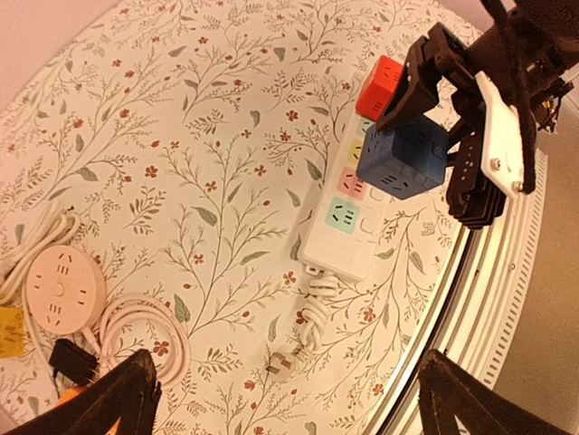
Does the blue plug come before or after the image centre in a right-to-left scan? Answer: Before.
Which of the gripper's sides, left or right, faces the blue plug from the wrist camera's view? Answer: Right.
